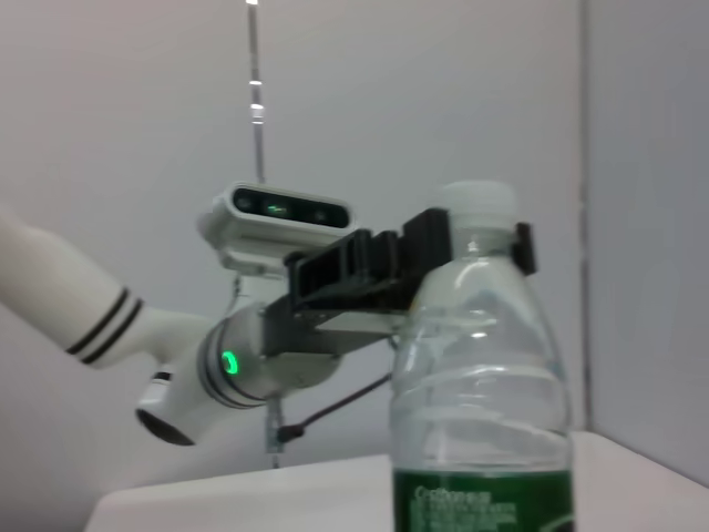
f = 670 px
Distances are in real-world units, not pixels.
The spot at x=342, y=195 from the spot at x=310, y=150, distance? A rough figure will do. 0.07 m.
Is the spot at x=342, y=195 less than 0.5 m away from where the picture was taken? Answer yes or no. No.
How far would I have to move to get from the spot at x=626, y=459 to the spot at x=595, y=457 in a straight line? A rough figure will do. 0.03 m.
In this picture, how far from the camera is the spot at x=212, y=110? A rough figure will do. 0.79 m.
Compute the norm of the vector from the spot at x=339, y=440 to the spot at x=203, y=266. A rough figure will do. 0.28 m.
